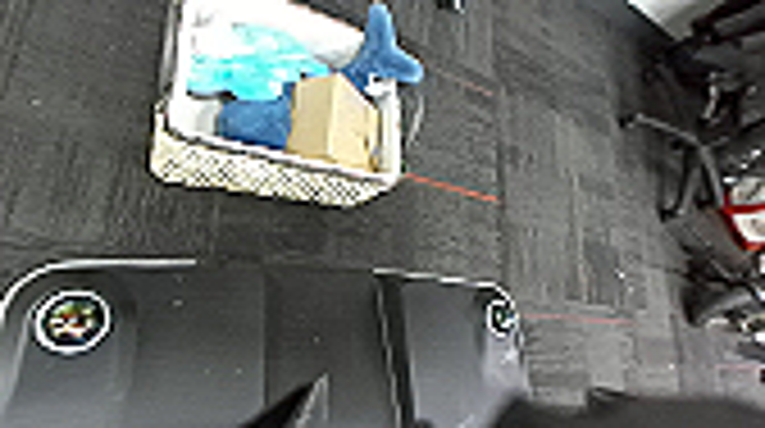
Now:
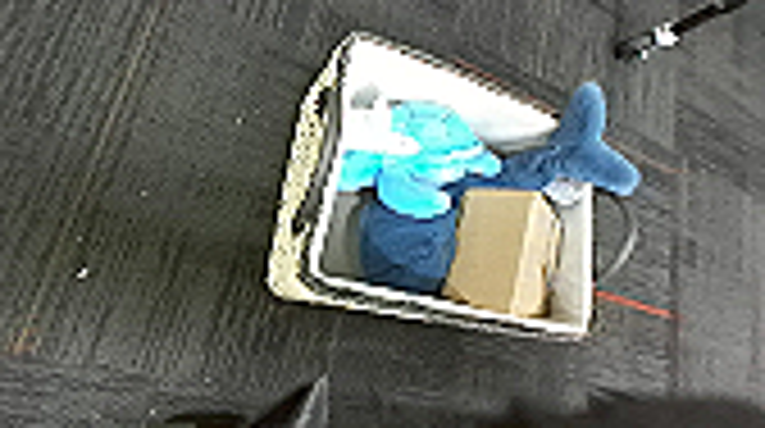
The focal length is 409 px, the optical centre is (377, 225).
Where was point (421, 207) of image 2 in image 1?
[259, 92]
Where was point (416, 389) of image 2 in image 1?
[290, 251]
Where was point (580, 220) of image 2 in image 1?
[390, 107]
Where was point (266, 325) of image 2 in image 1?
[156, 203]
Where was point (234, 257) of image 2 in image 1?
[121, 151]
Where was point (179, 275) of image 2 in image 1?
[75, 165]
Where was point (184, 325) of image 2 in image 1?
[84, 202]
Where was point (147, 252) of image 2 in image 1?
[45, 147]
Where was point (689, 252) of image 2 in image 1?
[512, 156]
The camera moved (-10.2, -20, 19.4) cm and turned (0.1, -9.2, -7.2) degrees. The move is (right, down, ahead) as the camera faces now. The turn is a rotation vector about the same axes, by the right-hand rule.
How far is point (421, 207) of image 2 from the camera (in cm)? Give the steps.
Match in image 1: (259, 92)
Lens distortion: small
Without the rotation = (259, 92) rotated by (-0.1, 9.2, 7.2) degrees = (344, 87)
Disparity in y = 87 - 207 = -120 px
Pixels from centre = 87 - 225 = -138 px
Depth = (focal length * move down - pixels from centre * move ahead) / disparity = (409 * (-20) - (-138) * 19.4) / (-120) = (-8180 - (-2677.2)) / (-120) = -5502.8 / (-120) = 45.9 cm
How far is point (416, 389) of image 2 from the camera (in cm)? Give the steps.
Match in image 1: (290, 251)
Lens distortion: small
Without the rotation = (290, 251) rotated by (-0.1, 9.2, 7.2) degrees = (354, 244)
Disparity in y = 244 - 389 = -145 px
Pixels from centre = 244 - 225 = 19 px
Depth = (focal length * move down - pixels from centre * move ahead) / disparity = (409 * (-20) - 19 * 19.4) / (-145) = (-8180 - 368.6) / (-145) = -8548.6 / (-145) = 59.0 cm
